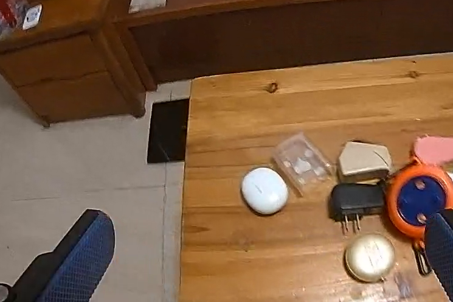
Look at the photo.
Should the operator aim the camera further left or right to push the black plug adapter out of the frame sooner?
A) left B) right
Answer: A
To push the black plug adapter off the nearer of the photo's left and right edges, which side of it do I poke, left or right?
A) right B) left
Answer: B
